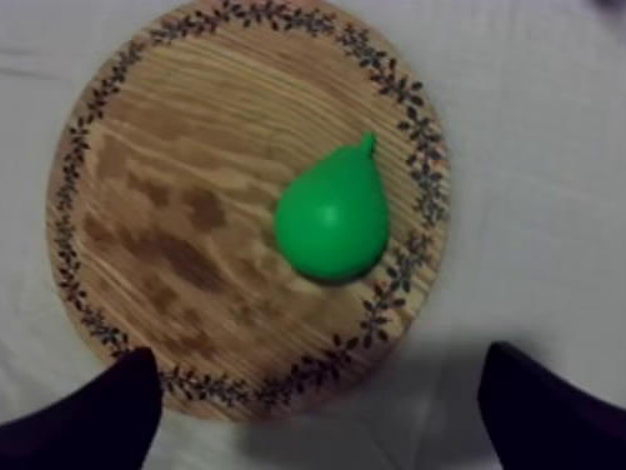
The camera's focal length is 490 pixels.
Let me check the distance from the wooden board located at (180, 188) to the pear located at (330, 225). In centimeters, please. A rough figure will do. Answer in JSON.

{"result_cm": 15}

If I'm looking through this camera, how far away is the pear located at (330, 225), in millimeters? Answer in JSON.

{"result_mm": 275}

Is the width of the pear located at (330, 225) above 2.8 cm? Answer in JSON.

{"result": true}

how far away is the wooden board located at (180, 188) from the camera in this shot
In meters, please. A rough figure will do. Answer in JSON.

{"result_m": 0.37}

